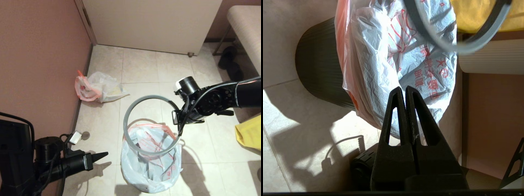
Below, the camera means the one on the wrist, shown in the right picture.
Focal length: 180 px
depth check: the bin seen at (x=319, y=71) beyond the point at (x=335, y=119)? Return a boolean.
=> false
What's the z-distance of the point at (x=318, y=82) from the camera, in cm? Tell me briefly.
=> The point at (x=318, y=82) sits about 35.2 cm away.
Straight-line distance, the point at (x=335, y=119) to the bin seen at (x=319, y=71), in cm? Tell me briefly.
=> Straight line: 18.1 cm.
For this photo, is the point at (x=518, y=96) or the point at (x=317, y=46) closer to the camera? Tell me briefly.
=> The point at (x=317, y=46) is in front.
